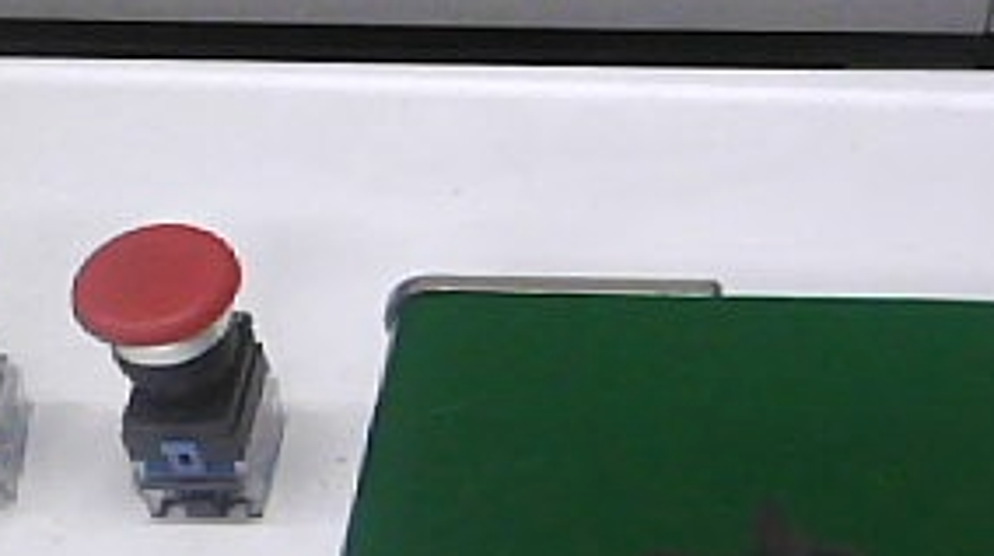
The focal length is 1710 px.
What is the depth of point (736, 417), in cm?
38.4
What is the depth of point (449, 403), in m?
0.386
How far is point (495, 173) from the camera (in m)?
0.537
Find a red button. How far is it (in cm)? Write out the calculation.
Position in the image: (159, 281)
Opposite edges: (75, 284), (239, 284)
Span in the image = 239 - 75 = 164 px
True span ≈ 3.7 cm
Distance from the camera = focal length · true span / span in the image = 1710 · 3.7 / 164 = 38.6 cm
